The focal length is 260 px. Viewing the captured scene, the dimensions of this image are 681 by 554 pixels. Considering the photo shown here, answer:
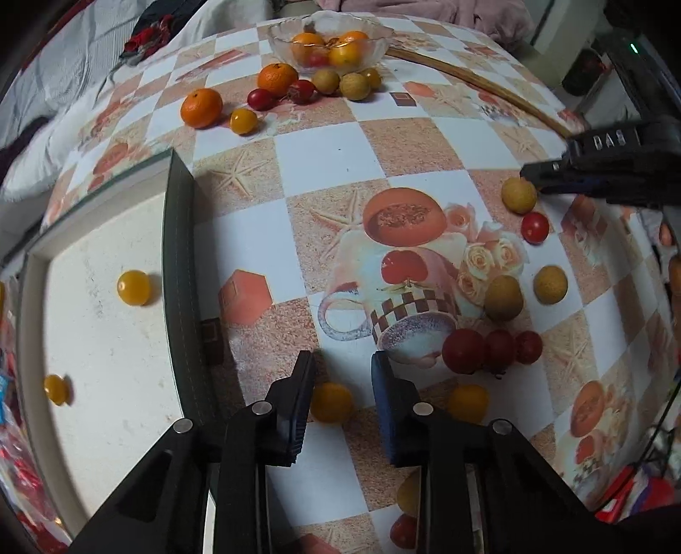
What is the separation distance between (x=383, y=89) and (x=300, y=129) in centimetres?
9.8

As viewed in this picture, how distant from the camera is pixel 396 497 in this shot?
0.352 feet

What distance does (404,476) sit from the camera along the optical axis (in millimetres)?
111

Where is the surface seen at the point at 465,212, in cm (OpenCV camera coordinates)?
(8.0, -5.2, 15.4)

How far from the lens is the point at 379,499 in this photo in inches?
4.21

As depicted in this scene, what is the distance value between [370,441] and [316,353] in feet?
0.175

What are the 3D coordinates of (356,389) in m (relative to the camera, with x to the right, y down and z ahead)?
(0.007, 0.049, 0.124)

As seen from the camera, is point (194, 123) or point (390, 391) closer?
point (390, 391)

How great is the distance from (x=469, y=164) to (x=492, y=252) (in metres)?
0.075

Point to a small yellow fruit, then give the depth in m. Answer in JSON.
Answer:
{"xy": [331, 402], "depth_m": 0.111}

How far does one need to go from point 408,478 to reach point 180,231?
181 millimetres

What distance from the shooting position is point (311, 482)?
0.358 ft

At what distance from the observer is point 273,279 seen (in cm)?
13.7

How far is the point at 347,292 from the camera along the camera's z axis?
137 mm

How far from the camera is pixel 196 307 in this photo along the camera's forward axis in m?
0.129

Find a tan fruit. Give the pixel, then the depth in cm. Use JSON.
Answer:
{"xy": [519, 195], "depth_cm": 14.0}

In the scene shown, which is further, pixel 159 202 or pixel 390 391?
pixel 159 202

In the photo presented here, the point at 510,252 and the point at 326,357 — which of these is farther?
the point at 510,252

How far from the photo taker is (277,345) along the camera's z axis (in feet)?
0.421

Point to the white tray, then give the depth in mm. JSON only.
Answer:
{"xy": [176, 264], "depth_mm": 114}
